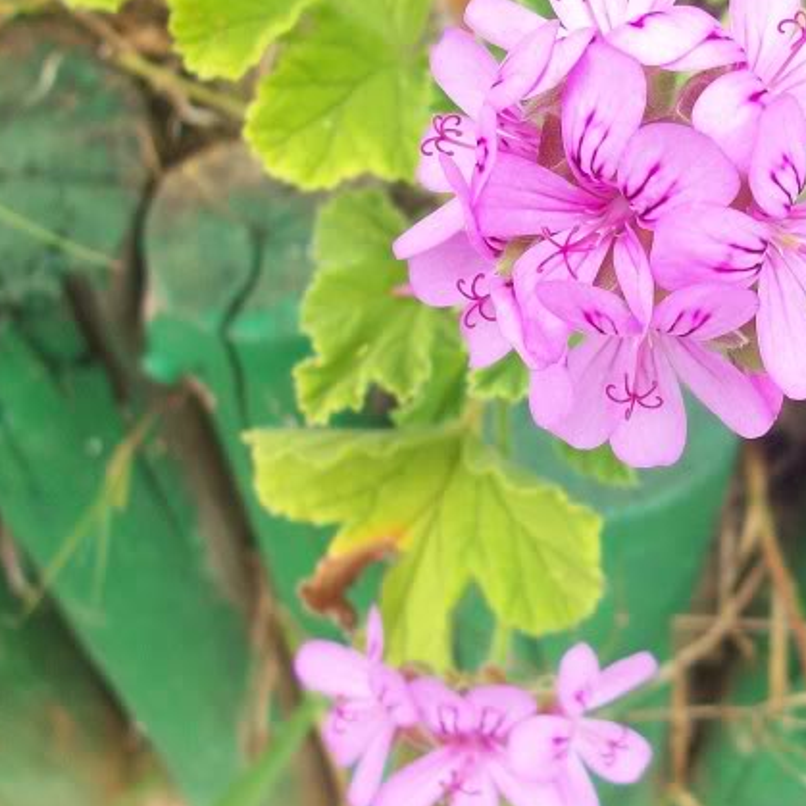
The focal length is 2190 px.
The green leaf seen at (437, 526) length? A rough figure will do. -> 7 centimeters
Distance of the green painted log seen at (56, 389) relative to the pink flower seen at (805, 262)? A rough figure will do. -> 21 centimeters
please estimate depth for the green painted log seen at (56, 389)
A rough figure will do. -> 47 centimeters
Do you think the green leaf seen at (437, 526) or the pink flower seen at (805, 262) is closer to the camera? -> the pink flower
